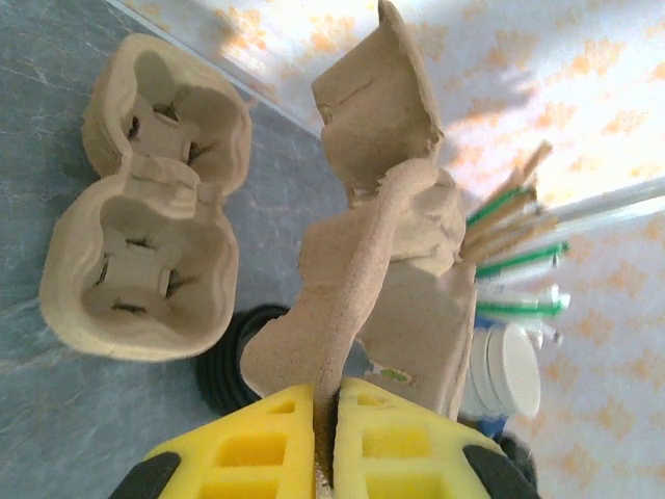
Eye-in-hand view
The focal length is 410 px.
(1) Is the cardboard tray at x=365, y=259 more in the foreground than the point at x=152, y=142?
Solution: Yes.
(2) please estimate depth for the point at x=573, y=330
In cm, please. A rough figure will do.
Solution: 70
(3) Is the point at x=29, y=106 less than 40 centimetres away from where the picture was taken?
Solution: Yes.
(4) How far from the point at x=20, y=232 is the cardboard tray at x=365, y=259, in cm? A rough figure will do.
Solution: 27
